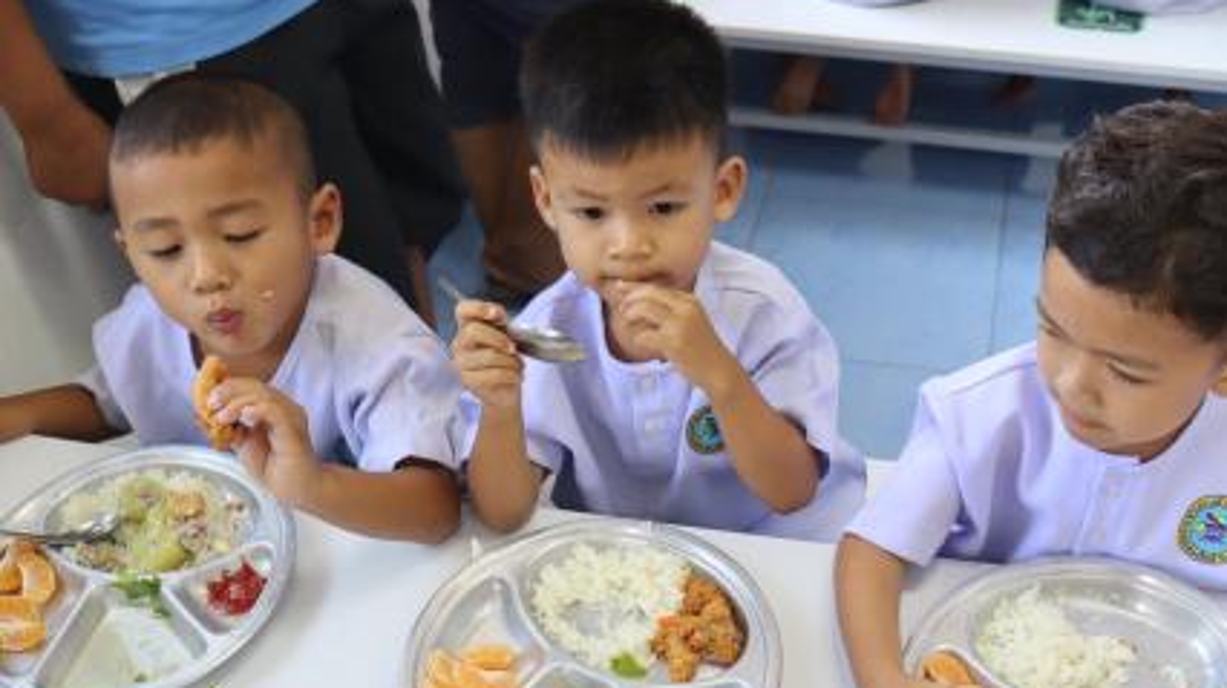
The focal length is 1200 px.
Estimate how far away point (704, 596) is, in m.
1.182
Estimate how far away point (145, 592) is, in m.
1.207
